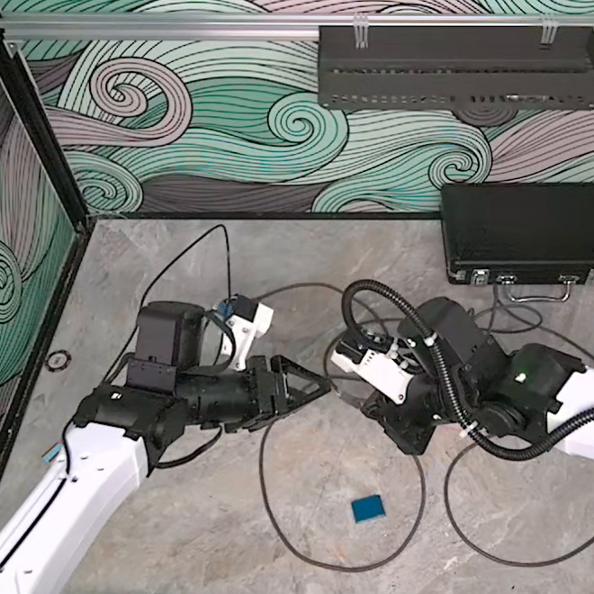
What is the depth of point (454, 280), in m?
1.112
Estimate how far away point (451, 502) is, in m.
0.890
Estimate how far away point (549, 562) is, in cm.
83.9
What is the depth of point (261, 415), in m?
0.675
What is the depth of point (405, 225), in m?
1.231
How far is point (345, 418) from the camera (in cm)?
97.5
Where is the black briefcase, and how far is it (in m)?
(476, 219), 1.225 m
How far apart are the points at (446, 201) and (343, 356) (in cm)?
57.3
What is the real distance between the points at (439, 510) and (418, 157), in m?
0.611
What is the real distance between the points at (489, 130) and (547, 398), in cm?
70.0
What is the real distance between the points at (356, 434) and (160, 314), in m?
0.422
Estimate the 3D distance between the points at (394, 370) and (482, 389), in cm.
11.6
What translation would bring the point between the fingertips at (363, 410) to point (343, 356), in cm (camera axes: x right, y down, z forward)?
-2.1, -7.6, -8.7
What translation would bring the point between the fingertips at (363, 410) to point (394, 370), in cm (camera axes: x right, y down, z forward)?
3.3, -6.4, -9.7
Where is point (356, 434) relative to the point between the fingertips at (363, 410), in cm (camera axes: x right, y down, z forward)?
-0.9, 7.1, 17.0
